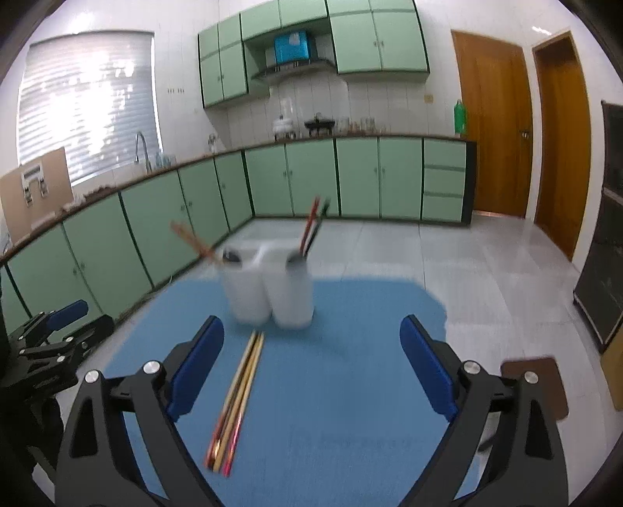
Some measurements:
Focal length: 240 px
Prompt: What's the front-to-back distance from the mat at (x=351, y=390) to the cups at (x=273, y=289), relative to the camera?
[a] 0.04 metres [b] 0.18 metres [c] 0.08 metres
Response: [c] 0.08 metres

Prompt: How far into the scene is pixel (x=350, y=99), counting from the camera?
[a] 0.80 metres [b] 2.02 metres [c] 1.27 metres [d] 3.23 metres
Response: [b] 2.02 metres

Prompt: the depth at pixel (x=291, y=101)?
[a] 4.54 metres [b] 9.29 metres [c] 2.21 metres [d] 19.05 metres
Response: [c] 2.21 metres

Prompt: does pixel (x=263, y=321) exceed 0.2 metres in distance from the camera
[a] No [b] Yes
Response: [b] Yes

